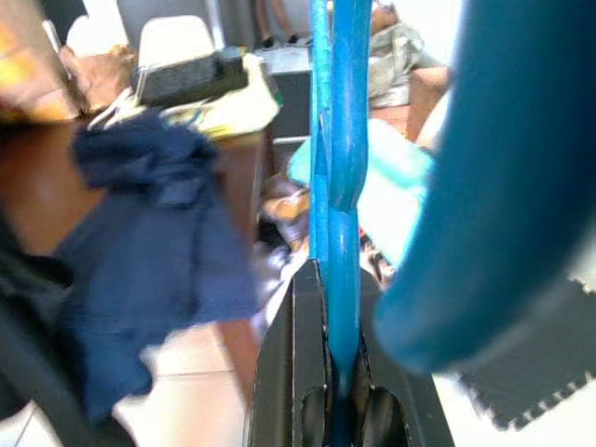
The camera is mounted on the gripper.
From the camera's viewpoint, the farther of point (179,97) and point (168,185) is point (179,97).
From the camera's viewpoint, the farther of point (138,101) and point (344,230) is point (138,101).
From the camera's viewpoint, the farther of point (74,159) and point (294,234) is point (294,234).
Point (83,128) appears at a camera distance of 446 millimetres.
